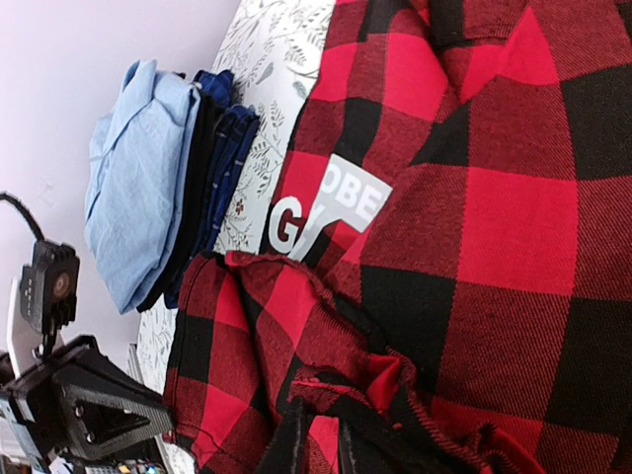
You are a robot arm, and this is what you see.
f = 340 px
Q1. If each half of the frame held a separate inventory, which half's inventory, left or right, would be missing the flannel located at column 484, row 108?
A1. Left.

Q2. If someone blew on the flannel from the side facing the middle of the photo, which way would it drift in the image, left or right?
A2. Right.

